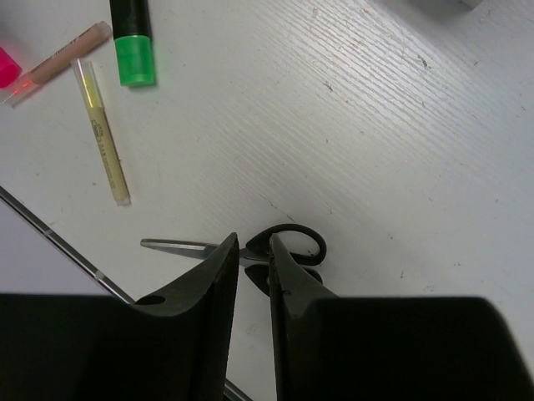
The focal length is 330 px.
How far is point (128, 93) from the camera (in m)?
0.258
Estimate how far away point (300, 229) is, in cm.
24.5
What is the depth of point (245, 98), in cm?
23.9
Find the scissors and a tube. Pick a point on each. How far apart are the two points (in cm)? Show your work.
Scissors: pixel (254, 254), depth ~ 25.8 cm
Tube: pixel (84, 73), depth ~ 25.5 cm
Difference in the image plane ~ 19.6 cm
Depth difference = 25.8 - 25.5 = 0.3 cm
Straight-line distance = sqrt(difference in the image plane**2 + depth difference**2) = sqrt(19.6**2 + 0.3**2) = 19.6 cm
